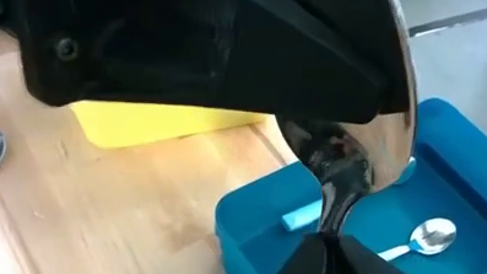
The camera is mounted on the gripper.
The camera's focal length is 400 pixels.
The vertical direction in the picture that takes the handle near (398, 251) to the blue bin near (469, 186) is up.
Direction to move the gripper sideways, away from the blue bin near (469, 186): left.
To line up with the handle near (398, 251), the gripper should sidestep right.
